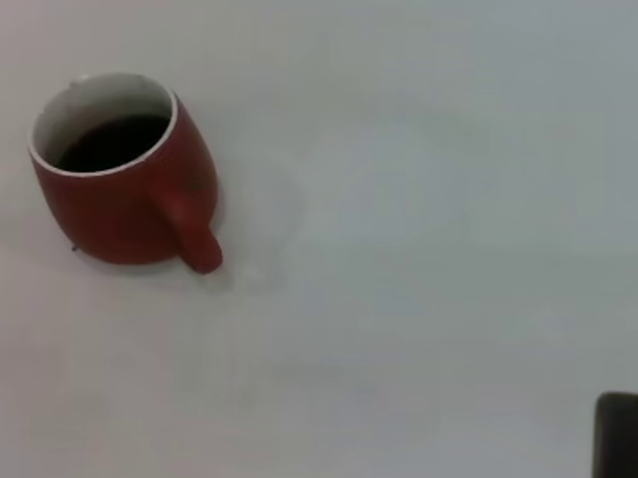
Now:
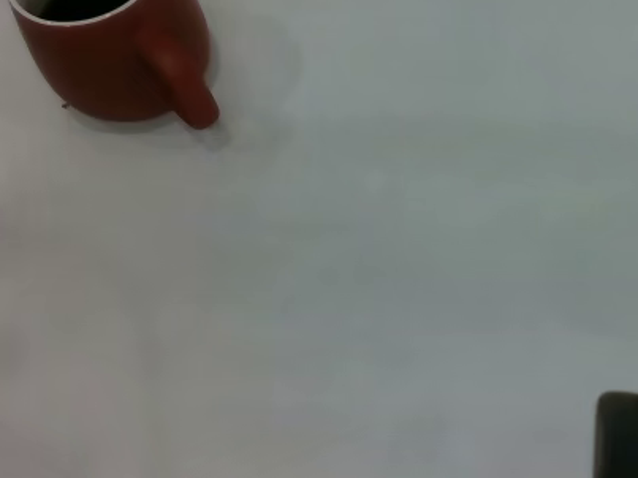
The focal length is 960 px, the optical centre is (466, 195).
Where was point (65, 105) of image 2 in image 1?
[74, 248]
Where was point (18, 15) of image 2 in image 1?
[37, 165]
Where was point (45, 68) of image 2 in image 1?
[59, 215]
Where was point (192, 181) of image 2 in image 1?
[195, 323]
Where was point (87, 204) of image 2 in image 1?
[91, 347]
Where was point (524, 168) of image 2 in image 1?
[521, 311]
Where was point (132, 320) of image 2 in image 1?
[129, 465]
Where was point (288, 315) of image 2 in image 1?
[285, 460]
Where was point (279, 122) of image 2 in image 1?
[282, 265]
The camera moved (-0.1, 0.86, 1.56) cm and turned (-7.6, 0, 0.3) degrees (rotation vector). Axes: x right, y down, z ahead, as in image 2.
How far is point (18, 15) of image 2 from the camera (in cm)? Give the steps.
Match in image 1: (37, 165)
Lens distortion: small
With the camera's turn undone = (37, 165) rotated by (7.6, 0, -0.3) degrees = (31, 39)
Shift in y = 39 - 15 = 24 px
Pixels from centre = 39 - 195 = -156 px
Depth = (focal length * move down - pixels from centre * move ahead) / shift = (960 * 0.86 - (-156) * 1.56) / 24 = (825.6 - (-243.36)) / 24 = 1068.96 / 24 = 44.5 cm
